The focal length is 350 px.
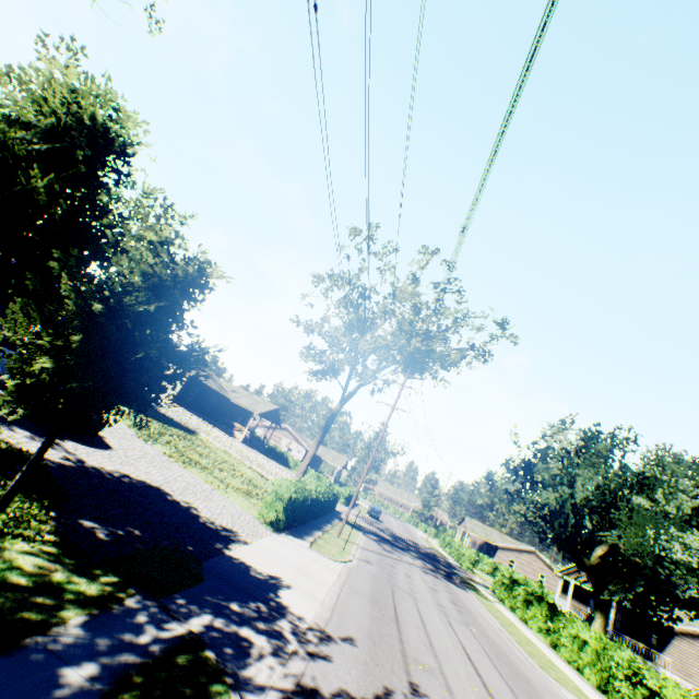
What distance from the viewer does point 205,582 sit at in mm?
8219

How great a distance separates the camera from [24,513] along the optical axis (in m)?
6.89

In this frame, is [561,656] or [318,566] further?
[561,656]

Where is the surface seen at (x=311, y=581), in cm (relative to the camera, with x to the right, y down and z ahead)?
(-126, 779, 1173)

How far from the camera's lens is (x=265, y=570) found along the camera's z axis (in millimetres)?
10688

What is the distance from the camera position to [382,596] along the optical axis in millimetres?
14172

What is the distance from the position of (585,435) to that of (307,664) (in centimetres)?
2193

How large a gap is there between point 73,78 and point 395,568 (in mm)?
25702

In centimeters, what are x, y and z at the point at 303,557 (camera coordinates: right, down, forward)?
(-184, 827, 1389)

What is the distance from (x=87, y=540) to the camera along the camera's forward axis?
287 inches

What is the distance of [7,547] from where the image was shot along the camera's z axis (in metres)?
5.94

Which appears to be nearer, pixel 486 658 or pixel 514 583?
pixel 486 658

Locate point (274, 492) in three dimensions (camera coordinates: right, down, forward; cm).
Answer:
(-365, 695, 1705)

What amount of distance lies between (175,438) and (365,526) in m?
20.9

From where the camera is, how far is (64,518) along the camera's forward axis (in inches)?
286

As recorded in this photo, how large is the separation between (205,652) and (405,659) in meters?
6.41

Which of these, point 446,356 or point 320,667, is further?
point 446,356

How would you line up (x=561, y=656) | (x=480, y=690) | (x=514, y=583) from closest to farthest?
(x=480, y=690)
(x=561, y=656)
(x=514, y=583)

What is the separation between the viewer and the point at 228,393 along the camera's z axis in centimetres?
4897

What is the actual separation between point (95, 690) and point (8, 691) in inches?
34.7

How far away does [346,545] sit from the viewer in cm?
2038

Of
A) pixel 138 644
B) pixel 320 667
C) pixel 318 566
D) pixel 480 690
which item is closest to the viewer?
pixel 138 644

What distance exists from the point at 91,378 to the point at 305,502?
14.0 meters
